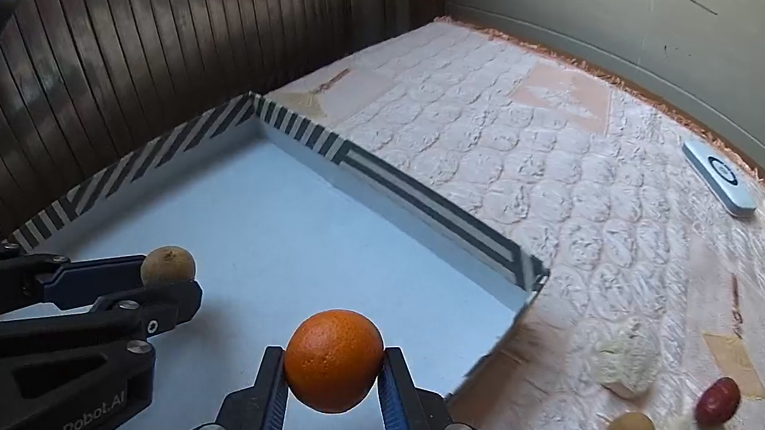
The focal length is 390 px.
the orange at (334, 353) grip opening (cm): 2.7
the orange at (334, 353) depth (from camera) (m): 0.103
